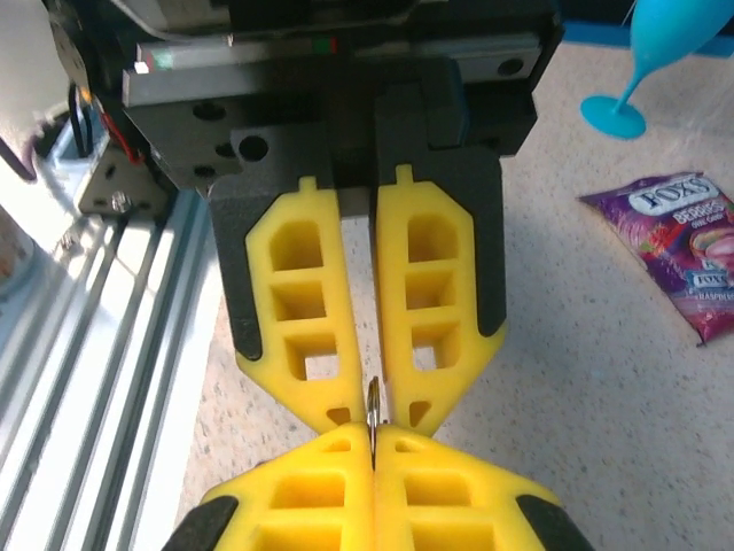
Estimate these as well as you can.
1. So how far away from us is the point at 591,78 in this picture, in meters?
I'd estimate 0.543 m.
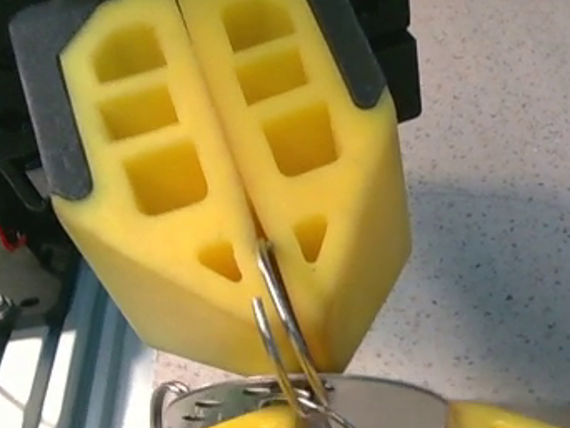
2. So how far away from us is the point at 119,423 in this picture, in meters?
I'd estimate 0.340 m.
